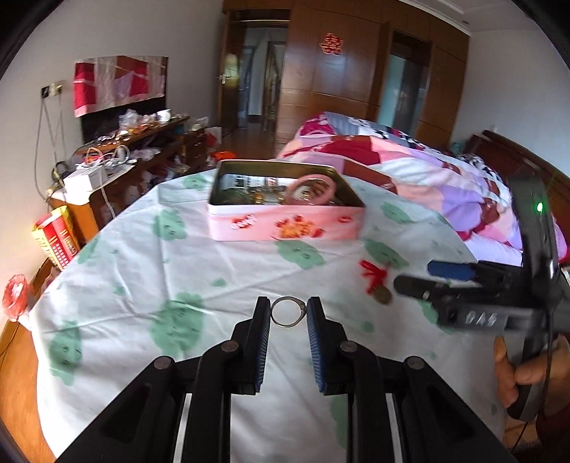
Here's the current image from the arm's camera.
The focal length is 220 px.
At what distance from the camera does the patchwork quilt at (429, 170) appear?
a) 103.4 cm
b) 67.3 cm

b

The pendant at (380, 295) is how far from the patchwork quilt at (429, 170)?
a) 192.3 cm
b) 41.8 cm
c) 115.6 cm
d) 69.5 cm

d

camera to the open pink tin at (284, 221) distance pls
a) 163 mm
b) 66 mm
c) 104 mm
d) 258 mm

d

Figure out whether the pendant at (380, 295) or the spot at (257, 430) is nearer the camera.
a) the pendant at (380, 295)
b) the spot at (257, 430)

b

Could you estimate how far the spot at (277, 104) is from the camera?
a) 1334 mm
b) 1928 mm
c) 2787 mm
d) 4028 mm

c

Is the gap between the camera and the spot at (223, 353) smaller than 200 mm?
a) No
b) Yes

b

